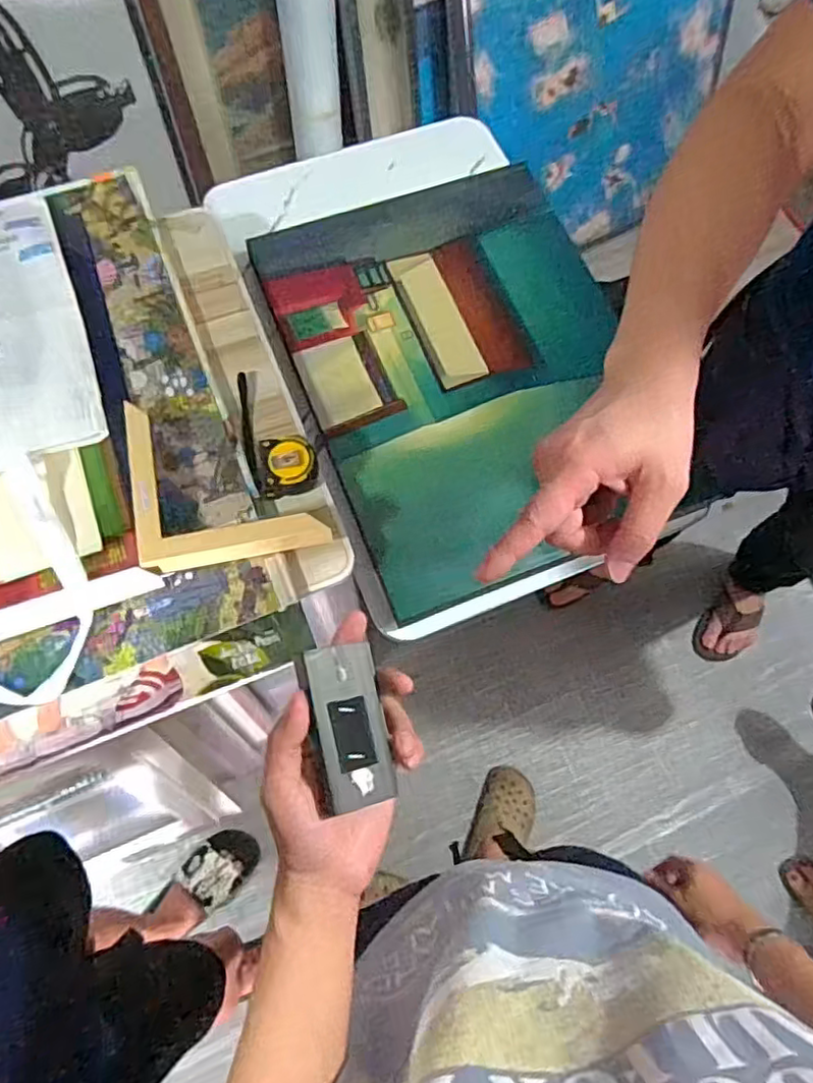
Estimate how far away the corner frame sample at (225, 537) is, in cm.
73.2
